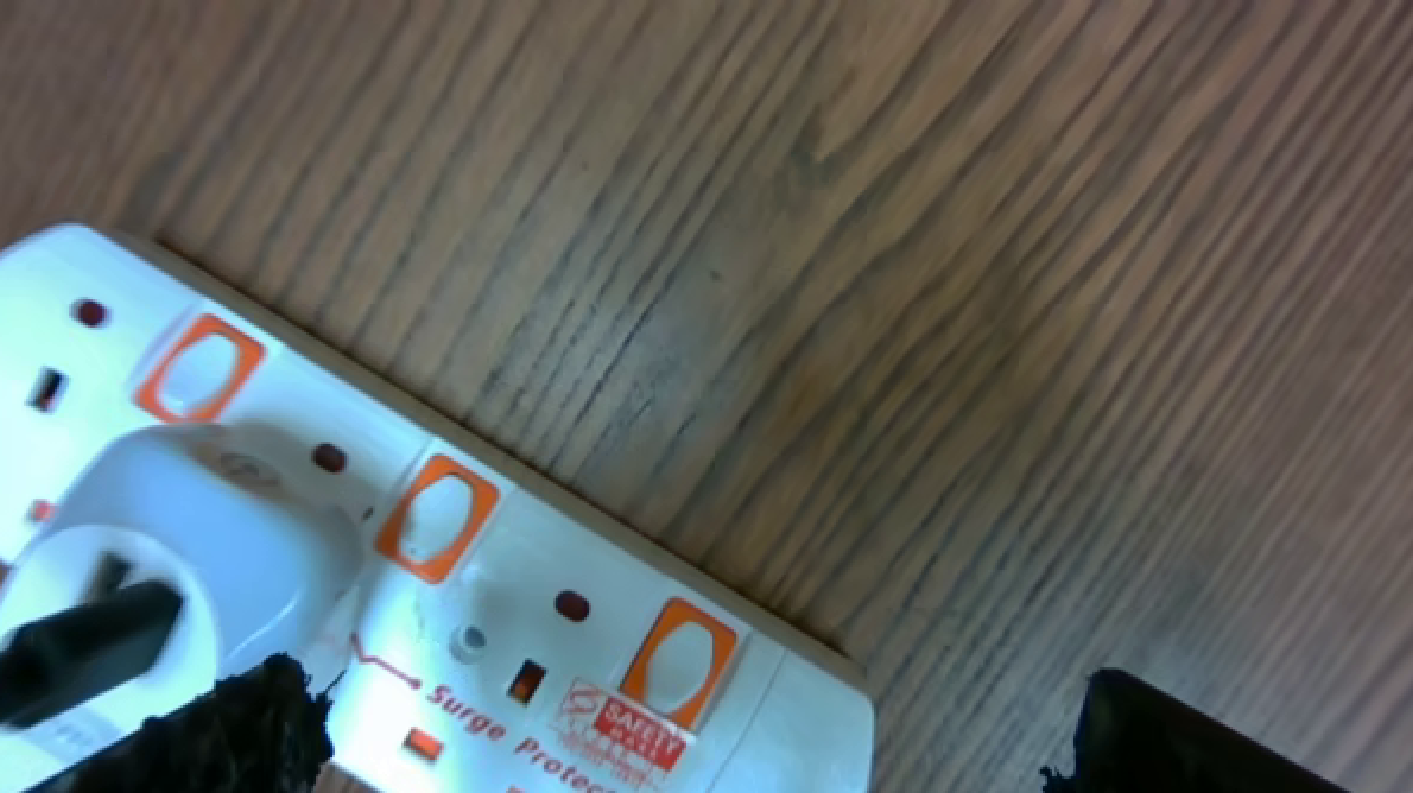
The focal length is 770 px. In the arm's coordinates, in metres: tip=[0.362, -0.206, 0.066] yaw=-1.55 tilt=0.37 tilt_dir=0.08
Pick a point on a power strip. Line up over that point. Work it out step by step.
Power strip: pixel (590, 711)
Going straight down, the gripper lands at: (715, 576)
Error right in the picture ~ -0.023 m
Error up in the picture ~ -0.023 m
Picture right, in the arm's axes = (cos(yaw), sin(yaw)) = (cos(-1.55), sin(-1.55)) = (0.021, -1.000)
Picture up, in the arm's axes = (-sin(yaw), cos(yaw)) = (1.000, 0.021)
Move = error right * picture right + error up * picture up = -0.023 * (0.021, -1.000) + (-0.023) * (1.000, 0.021) = (-0.023, 0.023) m
Target = tip + move = (0.362, -0.206) + (-0.023, 0.023) = (0.339, -0.183) m
Distance to move = sqrt((-0.023)**2 + 0.023**2) = 0.033 m
Lined up before the move (within 0.02 m)? 0.033 >= 0.02, so no
